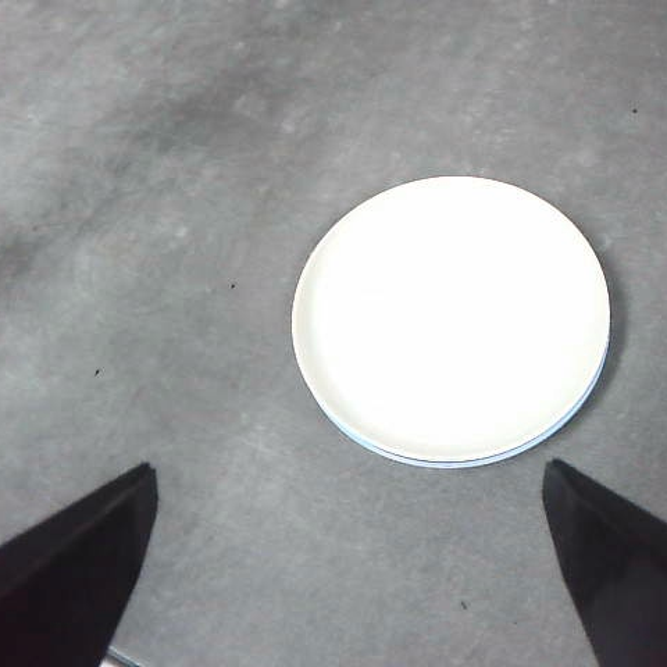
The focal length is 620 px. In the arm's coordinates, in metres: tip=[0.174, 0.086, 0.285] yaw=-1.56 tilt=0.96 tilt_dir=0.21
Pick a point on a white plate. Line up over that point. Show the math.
White plate: pixel (452, 311)
Where the gripper would land: (480, 642)
Error right in the picture ≈ 0.004 m
Error up in the picture ≈ 0.204 m
Picture right, in the arm's axes = (cos(yaw), sin(yaw)) = (cos(-1.56), sin(-1.56)) = (0.011, -1.000)
Picture up, in the arm's axes = (-sin(yaw), cos(yaw)) = (1.000, 0.011)
Move = error right × picture right + error up × picture up = 0.004 × (0.011, -1.000) + 0.204 × (1.000, 0.011) = (0.204, -0.002) m
Goal = tip + move = (0.174, 0.086) + (0.204, -0.002) = (0.378, 0.084) m
Length of the move = √(0.204² + (-0.002)²) = 0.204 m
Lined up already (within 0.02 m)? 0.204 ≥ 0.02, so no
